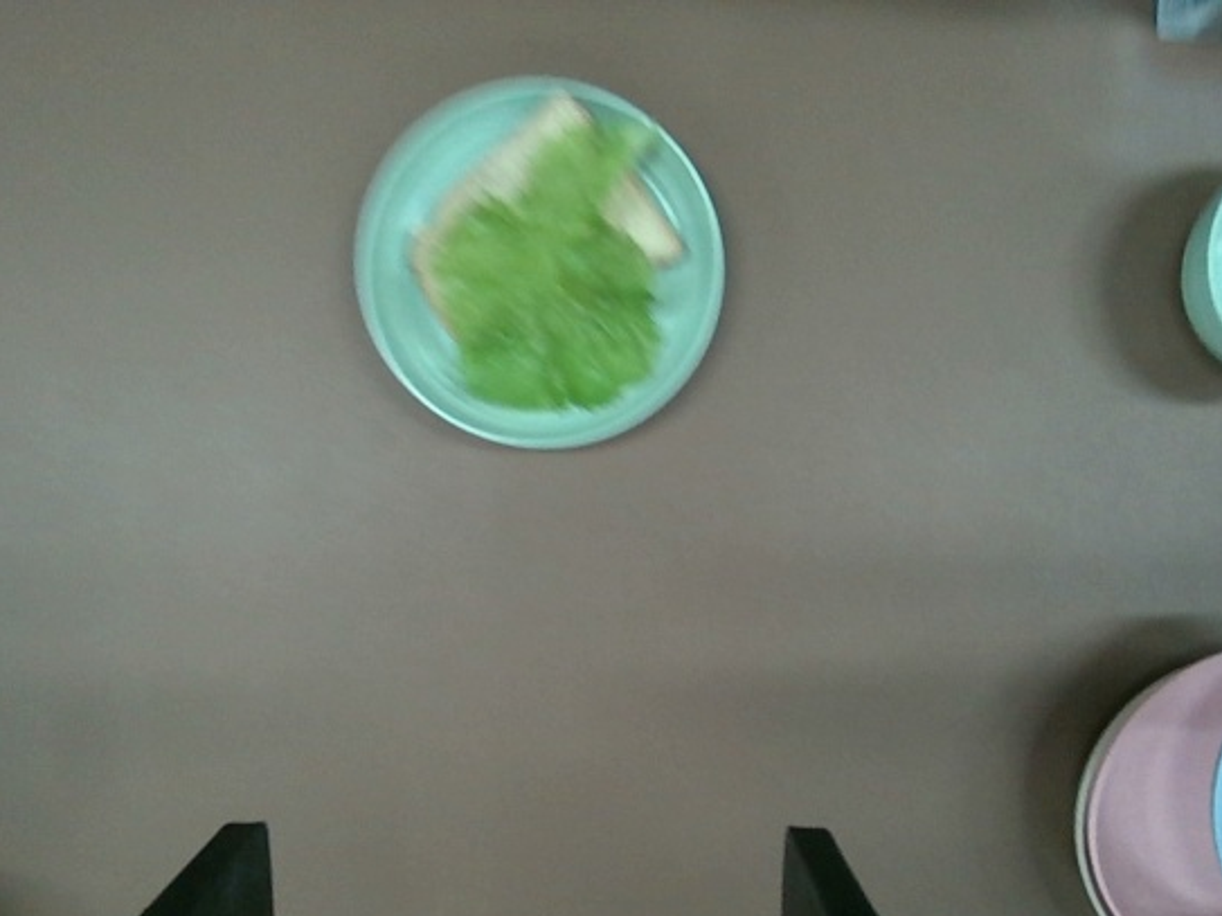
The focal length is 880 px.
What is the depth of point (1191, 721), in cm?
47.7
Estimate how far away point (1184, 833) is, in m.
0.48
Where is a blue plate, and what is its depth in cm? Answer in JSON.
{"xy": [451, 140], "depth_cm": 48.1}
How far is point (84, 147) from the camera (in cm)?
49.6
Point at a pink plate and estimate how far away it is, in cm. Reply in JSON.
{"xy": [1151, 867], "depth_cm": 48.6}
